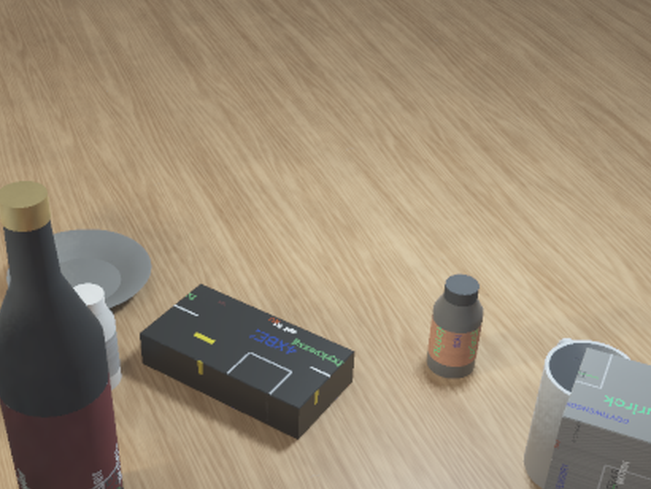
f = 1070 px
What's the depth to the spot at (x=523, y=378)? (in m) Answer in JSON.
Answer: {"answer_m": 0.975}
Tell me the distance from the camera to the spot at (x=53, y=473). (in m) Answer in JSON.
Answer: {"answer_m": 0.736}
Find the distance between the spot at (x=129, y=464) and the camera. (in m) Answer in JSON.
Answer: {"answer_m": 0.871}
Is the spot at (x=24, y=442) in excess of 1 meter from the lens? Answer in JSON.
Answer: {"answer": false}
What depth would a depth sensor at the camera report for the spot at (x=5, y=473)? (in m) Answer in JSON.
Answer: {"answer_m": 0.858}
